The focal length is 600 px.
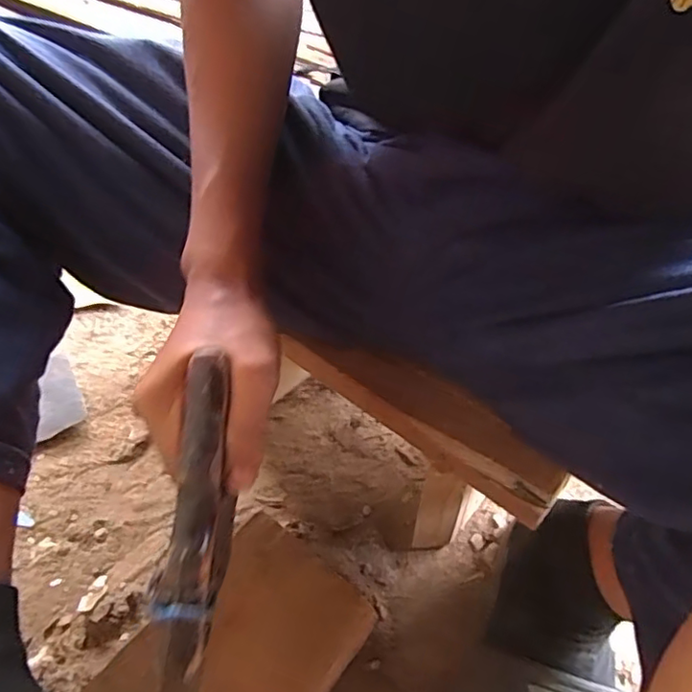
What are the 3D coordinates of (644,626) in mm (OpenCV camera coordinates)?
(149, 139, 299)

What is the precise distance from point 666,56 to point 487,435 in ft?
0.82

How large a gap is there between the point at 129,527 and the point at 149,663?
161mm

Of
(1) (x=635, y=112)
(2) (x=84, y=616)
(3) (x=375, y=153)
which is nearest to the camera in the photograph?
(1) (x=635, y=112)

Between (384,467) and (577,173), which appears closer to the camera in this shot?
(577,173)

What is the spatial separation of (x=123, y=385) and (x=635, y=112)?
545 mm

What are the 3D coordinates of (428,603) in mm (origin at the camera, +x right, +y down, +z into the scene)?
(65, 201, 471)

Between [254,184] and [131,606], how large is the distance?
1.115 ft

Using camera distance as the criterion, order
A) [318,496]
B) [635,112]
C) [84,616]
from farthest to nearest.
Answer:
[318,496], [84,616], [635,112]

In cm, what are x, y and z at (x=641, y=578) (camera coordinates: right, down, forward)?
(14.8, 11.6, 30.0)

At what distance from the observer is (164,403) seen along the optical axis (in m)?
0.29

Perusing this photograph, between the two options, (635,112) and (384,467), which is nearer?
(635,112)

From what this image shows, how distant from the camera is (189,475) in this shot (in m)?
0.28

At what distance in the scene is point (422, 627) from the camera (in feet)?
1.51

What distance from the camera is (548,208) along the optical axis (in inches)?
11.17

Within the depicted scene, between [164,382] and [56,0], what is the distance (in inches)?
69.23

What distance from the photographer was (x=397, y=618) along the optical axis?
46.1 centimetres

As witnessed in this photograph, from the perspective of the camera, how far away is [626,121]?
0.26 meters

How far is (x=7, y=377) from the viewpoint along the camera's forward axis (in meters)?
0.35

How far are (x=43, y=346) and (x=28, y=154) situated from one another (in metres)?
0.12

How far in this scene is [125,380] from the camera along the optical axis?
639 mm

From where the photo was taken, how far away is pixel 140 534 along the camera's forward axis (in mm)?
518

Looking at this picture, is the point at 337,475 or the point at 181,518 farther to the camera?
the point at 337,475
